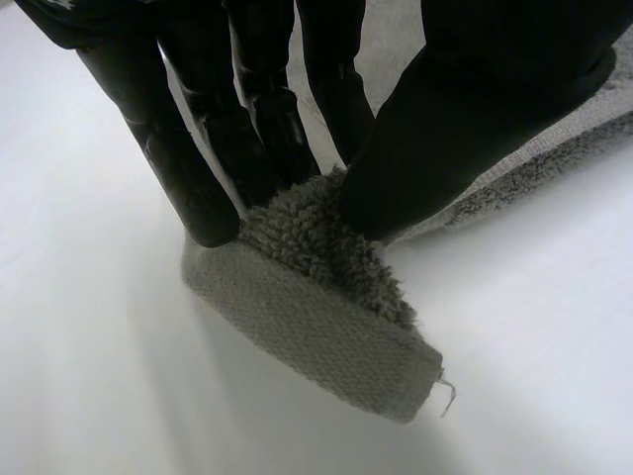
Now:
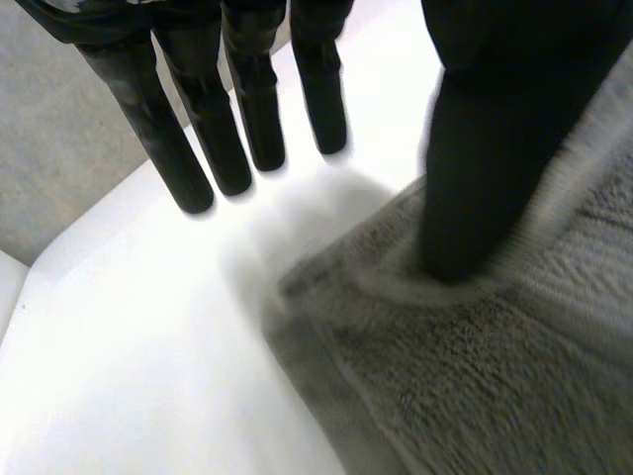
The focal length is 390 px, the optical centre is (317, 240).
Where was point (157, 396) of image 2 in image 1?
[55, 124]
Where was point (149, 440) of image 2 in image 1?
[51, 140]
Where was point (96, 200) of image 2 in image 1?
out of view
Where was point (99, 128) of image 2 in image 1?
out of view
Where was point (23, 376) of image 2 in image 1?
out of view
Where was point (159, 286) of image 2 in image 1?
[56, 77]
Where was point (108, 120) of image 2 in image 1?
out of view
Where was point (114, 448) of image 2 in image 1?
[28, 145]
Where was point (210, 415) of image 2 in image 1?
[86, 128]
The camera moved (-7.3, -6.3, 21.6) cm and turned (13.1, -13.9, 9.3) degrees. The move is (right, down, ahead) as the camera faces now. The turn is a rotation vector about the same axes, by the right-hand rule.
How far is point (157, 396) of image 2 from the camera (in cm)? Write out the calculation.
Match in image 1: (55, 124)
Lens distortion: small
With the camera's turn undone = (55, 124) rotated by (-13.1, 13.9, -9.3) degrees = (174, 254)
Parallax in y = 254 - 396 = -142 px
Pixels from centre = 254 - 240 = 14 px
Depth = (focal length × move down - pixels from centre × move ahead) / parallax = (390 × (-6.3) - 14 × 21.6) / (-142) = (-2457 - 302.4) / (-142) = -2759.4 / (-142) = 19.4 cm
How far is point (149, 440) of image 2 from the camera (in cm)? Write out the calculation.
Match in image 1: (51, 140)
Lens distortion: small
With the camera's turn undone = (51, 140) rotated by (-13.1, 13.9, -9.3) degrees = (171, 268)
Parallax in y = 268 - 440 = -172 px
Pixels from centre = 268 - 240 = 28 px
Depth = (focal length × move down - pixels from centre × move ahead) / parallax = (390 × (-6.3) - 28 × 21.6) / (-172) = (-2457 - 604.8) / (-172) = -3061.8 / (-172) = 17.8 cm
